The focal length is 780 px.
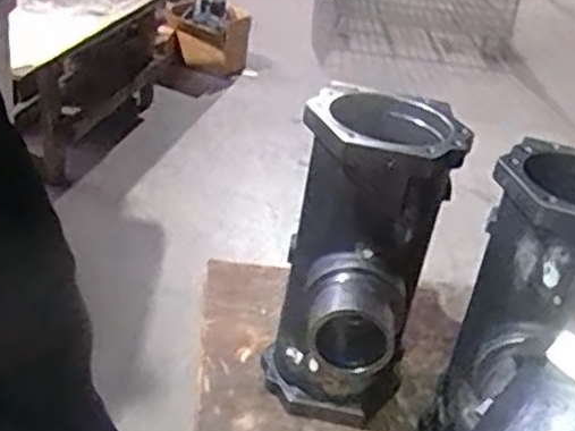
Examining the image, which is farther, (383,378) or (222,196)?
(222,196)

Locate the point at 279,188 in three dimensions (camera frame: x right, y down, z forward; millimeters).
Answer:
(-27, -91, 2649)

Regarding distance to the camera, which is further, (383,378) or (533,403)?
(383,378)

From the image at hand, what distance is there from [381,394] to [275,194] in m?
1.580

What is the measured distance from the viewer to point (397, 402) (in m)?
1.097

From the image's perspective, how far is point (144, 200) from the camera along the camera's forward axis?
241.2 cm

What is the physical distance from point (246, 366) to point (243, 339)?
0.192 ft

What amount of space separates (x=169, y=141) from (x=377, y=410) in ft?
6.540

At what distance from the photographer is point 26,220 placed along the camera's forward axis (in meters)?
0.452

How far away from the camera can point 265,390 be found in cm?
107.6

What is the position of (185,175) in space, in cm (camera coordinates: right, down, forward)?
(-35.3, -13.9, 267.5)

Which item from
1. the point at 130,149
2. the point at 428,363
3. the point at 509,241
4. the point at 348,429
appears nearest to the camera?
the point at 509,241

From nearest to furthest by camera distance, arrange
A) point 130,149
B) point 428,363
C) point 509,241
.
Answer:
point 509,241 → point 428,363 → point 130,149

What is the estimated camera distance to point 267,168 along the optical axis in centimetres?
275.2

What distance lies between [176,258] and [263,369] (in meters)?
1.093

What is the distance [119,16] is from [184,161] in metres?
0.546

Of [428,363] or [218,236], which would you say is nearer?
[428,363]

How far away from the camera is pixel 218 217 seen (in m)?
2.450

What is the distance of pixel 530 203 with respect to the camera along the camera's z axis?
810 millimetres

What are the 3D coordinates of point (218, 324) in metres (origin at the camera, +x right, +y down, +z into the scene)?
(-0.105, 0.166, 1.180)

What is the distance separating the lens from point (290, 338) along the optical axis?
3.346ft

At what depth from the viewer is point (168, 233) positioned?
2252 mm

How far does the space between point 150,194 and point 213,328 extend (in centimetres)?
135.4
